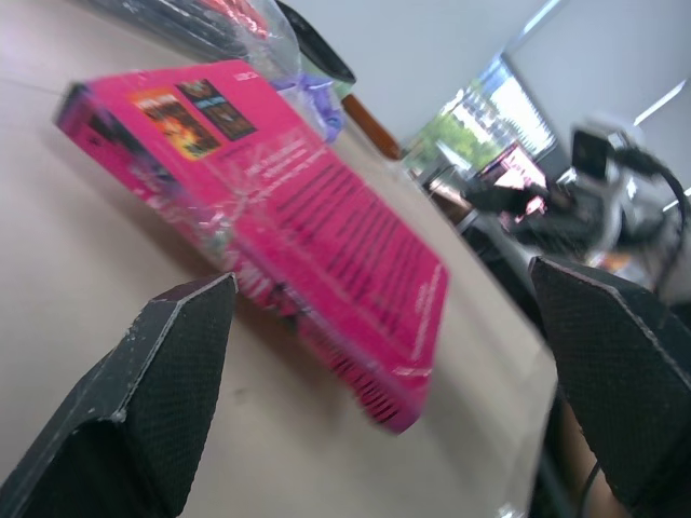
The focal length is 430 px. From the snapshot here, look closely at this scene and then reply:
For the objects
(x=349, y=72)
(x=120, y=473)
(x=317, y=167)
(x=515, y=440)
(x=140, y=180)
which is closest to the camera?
(x=120, y=473)

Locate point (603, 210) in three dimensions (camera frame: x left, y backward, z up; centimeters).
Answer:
(-20.7, -34.0, 4.1)

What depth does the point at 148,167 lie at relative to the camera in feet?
0.59

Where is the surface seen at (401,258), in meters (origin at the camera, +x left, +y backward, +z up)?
(-0.035, -0.275, 0.002)

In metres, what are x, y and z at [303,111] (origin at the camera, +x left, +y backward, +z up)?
(0.045, -0.449, 0.158)

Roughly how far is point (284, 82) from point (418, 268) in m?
0.28

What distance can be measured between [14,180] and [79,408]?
16.4cm

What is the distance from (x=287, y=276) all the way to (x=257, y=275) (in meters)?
0.01

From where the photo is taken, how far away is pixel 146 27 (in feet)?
1.20

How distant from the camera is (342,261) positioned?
22.8 cm

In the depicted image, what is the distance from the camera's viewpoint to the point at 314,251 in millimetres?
215

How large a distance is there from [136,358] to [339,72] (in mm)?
754

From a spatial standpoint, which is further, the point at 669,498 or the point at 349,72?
the point at 349,72

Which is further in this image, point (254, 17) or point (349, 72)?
point (349, 72)

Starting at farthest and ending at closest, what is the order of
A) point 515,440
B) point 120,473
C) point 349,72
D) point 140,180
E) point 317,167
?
point 349,72 > point 515,440 > point 317,167 > point 140,180 > point 120,473

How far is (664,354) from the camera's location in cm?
6.0

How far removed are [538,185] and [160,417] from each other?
0.38 m

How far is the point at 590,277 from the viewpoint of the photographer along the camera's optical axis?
0.08 m

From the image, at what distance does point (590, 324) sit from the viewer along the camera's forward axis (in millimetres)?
76

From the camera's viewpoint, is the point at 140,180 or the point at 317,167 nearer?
the point at 140,180

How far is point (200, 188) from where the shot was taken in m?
0.18

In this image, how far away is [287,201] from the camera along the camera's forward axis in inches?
8.87
